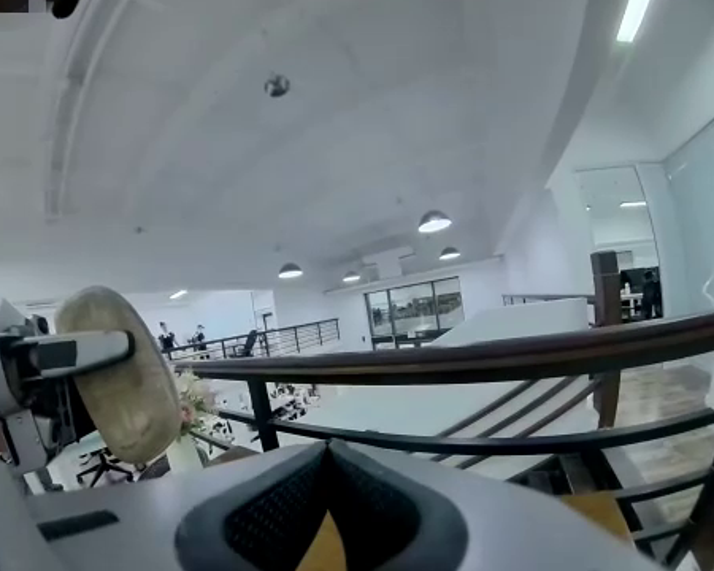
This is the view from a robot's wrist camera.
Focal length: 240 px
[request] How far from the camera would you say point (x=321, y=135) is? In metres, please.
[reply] 2.963
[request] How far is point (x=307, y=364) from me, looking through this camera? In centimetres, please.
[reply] 61.5
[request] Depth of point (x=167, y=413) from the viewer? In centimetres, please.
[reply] 14.4
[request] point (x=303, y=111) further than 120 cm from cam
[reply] yes
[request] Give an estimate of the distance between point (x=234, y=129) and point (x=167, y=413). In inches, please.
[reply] 130.6
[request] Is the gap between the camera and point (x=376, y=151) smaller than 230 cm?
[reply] no
